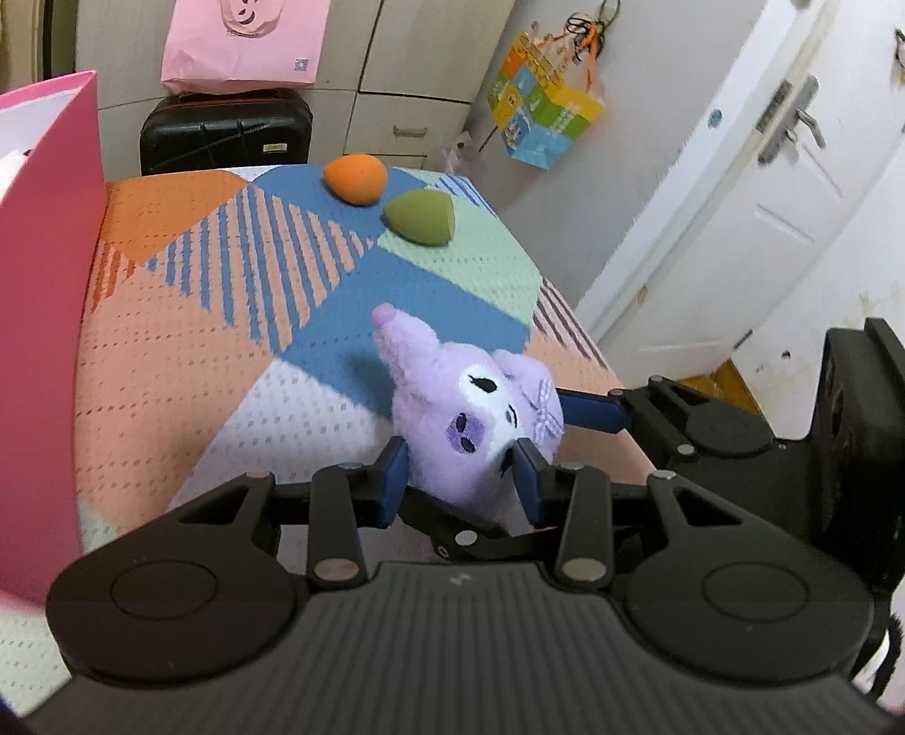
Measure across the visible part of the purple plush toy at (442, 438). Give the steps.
Actual size ~ 6.3 cm
Endpoints: (423, 490), (477, 347)
Size in the image = sqrt((477 - 423)**2 + (490 - 347)**2) = 153 px
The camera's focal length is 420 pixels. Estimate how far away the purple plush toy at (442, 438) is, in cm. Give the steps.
Distance = focal length * actual size / size in the image = 420 * 6.3 / 153 = 17.3 cm
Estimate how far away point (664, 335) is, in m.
1.04
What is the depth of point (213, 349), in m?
0.20
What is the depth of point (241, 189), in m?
0.28
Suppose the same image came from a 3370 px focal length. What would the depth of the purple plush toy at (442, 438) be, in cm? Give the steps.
Distance = focal length * actual size / size in the image = 3370 * 6.3 / 153 = 138.8 cm
